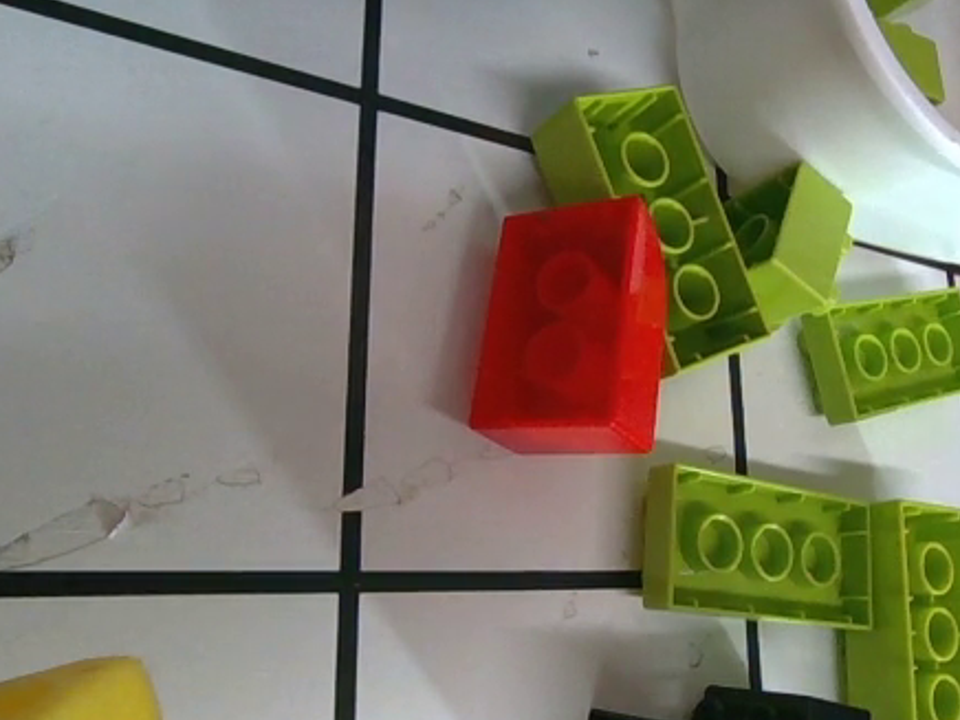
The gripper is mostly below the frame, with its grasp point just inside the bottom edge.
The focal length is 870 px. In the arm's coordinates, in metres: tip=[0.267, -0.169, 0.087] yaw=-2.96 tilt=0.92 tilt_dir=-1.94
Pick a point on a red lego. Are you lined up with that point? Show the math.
Red lego: at (573, 329)
Spot straight below the gripper: (338, 674)
Gap right in the picture ≈ 0.033 m
Gap up in the picture ≈ 0.064 m
Picture right, in the arm's axes = (cos(yaw), sin(yaw)) = (cos(-2.96), sin(-2.96)) = (-0.984, -0.181)
Picture up, in the arm's axes = (-sin(yaw), cos(yaw)) = (0.181, -0.984)
Move = gap right × picture right + gap up × picture up = 0.033 × (-0.984, -0.181) + 0.064 × (0.181, -0.984) = (-0.021, -0.069) m
Target = tip + move = (0.267, -0.169) + (-0.021, -0.069) = (0.246, -0.238) m
Length of the move = √((-0.021)² + (-0.069)²) = 0.072 m
Lined up (within 0.02 m)? 0.072 ≥ 0.02, so no
